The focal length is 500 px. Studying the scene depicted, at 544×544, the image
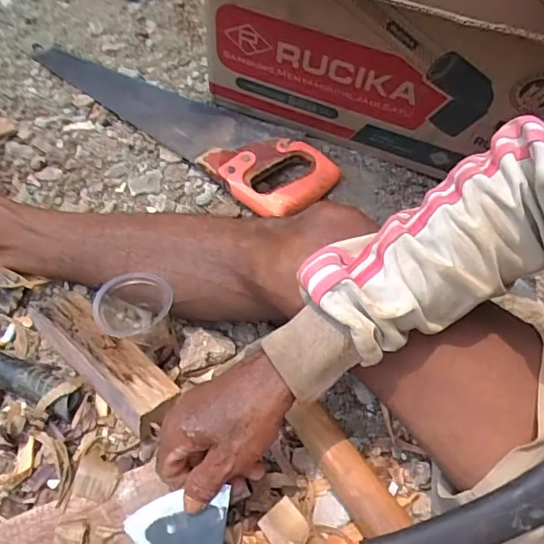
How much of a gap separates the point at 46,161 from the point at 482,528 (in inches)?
23.48

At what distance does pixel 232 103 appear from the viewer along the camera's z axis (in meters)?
0.668

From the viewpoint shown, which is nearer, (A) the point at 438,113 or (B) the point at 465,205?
(B) the point at 465,205

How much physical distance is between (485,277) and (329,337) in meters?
0.117

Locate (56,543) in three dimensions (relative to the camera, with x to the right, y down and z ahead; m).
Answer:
(-0.165, 0.208, 0.383)

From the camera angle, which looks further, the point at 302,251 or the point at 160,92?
the point at 160,92

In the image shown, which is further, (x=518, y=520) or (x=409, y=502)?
(x=409, y=502)

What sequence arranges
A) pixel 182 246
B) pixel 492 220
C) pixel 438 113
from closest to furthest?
1. pixel 492 220
2. pixel 182 246
3. pixel 438 113

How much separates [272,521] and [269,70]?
480 mm

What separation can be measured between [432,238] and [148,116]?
45.3 cm

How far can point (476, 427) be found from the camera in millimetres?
390

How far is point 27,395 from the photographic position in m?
0.455

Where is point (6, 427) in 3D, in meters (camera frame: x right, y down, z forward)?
(-0.229, 0.134, 0.433)

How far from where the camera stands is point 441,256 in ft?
1.119

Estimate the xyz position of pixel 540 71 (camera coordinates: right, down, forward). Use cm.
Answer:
(27.2, -20.4, 50.8)

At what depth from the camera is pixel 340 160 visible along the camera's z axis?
0.658m

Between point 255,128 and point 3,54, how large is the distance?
36.5 cm

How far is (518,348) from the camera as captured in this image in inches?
16.17

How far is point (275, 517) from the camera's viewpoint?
0.422 m

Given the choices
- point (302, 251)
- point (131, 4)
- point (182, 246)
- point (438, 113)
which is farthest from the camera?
point (131, 4)

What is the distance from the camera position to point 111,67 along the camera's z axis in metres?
0.698

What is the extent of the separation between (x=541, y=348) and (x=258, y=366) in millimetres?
244

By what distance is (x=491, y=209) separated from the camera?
0.339 m
